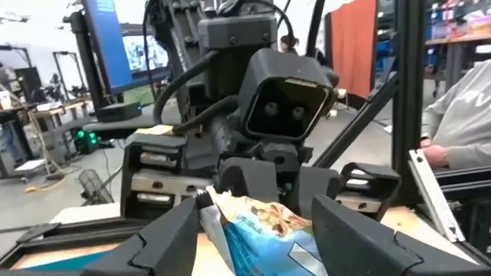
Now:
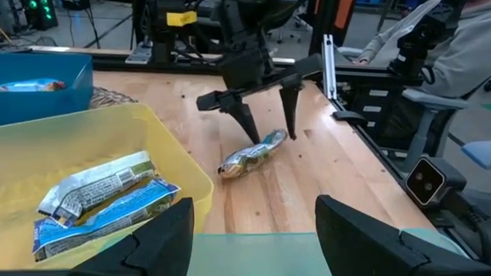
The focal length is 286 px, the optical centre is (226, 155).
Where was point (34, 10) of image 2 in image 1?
[82, 139]
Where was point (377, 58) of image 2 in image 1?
[441, 133]
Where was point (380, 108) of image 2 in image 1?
out of view
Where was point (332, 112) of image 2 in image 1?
hidden
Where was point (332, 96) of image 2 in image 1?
[456, 236]
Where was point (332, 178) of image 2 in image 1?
out of view
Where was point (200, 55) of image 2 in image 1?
hidden
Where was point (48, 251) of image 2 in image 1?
out of view
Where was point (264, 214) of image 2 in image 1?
out of view
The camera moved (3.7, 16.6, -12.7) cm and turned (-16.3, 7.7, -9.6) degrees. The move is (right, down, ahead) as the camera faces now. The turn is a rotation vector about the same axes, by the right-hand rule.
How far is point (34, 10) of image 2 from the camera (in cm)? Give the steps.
Same point in image 1: (82, 139)
Lens distortion: small
Without the rotation = (82, 139) rotated by (16.3, -7.7, 9.6) degrees = (29, 16)
Disparity in y = 16 - 10 = 6 px, too small to triangulate
Estimated depth: about 398.1 cm
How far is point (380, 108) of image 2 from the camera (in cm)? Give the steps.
Same point in image 1: out of view, so can't triangulate
Estimated depth: about 72.3 cm
